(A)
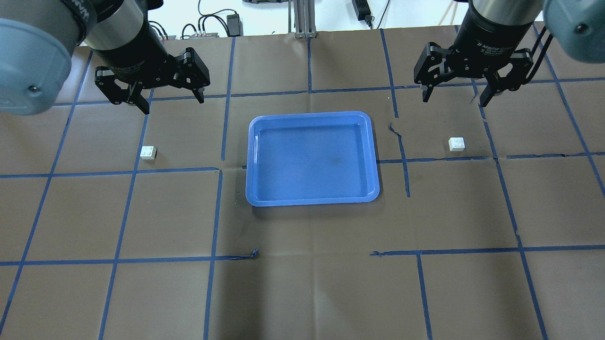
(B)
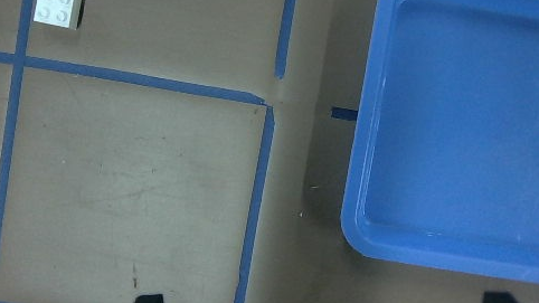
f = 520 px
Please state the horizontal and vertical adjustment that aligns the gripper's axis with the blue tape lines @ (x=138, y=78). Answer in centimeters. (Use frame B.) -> left 15.2, then up 5.4
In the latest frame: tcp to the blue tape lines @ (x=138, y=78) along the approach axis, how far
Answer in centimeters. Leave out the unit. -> 33.6
